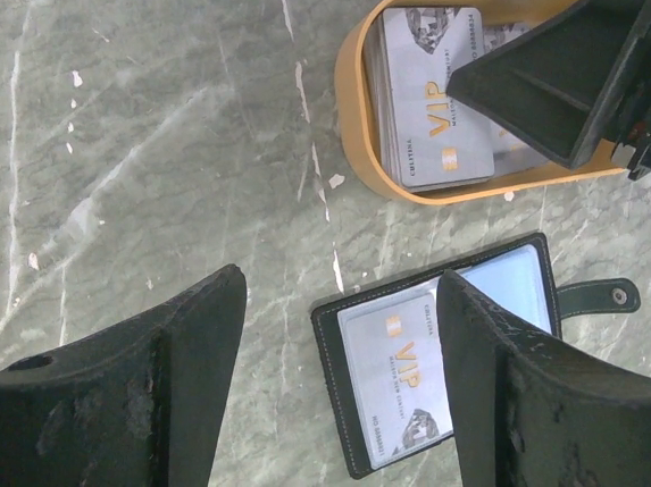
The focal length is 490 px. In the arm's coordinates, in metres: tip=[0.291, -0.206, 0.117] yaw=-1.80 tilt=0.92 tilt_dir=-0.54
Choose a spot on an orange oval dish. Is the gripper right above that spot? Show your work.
Orange oval dish: at (507, 5)
Where the gripper would land: (267, 245)
Gap right in the picture ≈ 0.120 m
Gap up in the picture ≈ 0.129 m
Picture right, in the arm's axes = (cos(yaw), sin(yaw)) = (cos(-1.80), sin(-1.80)) = (-0.227, -0.974)
Picture up, in the arm's axes = (-sin(yaw), cos(yaw)) = (0.974, -0.227)
Move = gap right * picture right + gap up * picture up = 0.120 * (-0.227, -0.974) + 0.129 * (0.974, -0.227) = (0.098, -0.146) m
New position = tip + move = (0.291, -0.206) + (0.098, -0.146) = (0.389, -0.352) m
Length of the move = sqrt(0.098^2 + (-0.146)^2) = 0.176 m
Lined up (within 0.02 m)? 0.176 >= 0.02, so no
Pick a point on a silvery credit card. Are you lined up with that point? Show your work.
Silvery credit card: at (433, 35)
Where the gripper would land: (267, 245)
Gap right in the picture ≈ 0.073 m
Gap up in the picture ≈ 0.105 m
Picture right, in the arm's axes = (cos(yaw), sin(yaw)) = (cos(-1.80), sin(-1.80)) = (-0.227, -0.974)
Picture up, in the arm's axes = (-sin(yaw), cos(yaw)) = (0.974, -0.227)
Move = gap right * picture right + gap up * picture up = 0.073 * (-0.227, -0.974) + 0.105 * (0.974, -0.227) = (0.086, -0.095) m
New position = tip + move = (0.291, -0.206) + (0.086, -0.095) = (0.377, -0.301) m
Length of the move = sqrt(0.086^2 + (-0.095)^2) = 0.128 m
Lined up (within 0.02 m)? 0.128 >= 0.02, so no
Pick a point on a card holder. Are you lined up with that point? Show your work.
Card holder: at (583, 294)
Where the gripper would land: (267, 245)
Gap right in the picture ≈ 0.204 m
Gap up in the picture ≈ -0.035 m
Picture right, in the arm's axes = (cos(yaw), sin(yaw)) = (cos(-1.80), sin(-1.80)) = (-0.227, -0.974)
Picture up, in the arm's axes = (-sin(yaw), cos(yaw)) = (0.974, -0.227)
Move = gap right * picture right + gap up * picture up = 0.204 * (-0.227, -0.974) + (-0.035) * (0.974, -0.227) = (-0.080, -0.191) m
New position = tip + move = (0.291, -0.206) + (-0.080, -0.191) = (0.211, -0.397) m
Length of the move = sqrt((-0.080)^2 + (-0.191)^2) = 0.207 m
Lined up (within 0.02 m)? 0.207 >= 0.02, so no
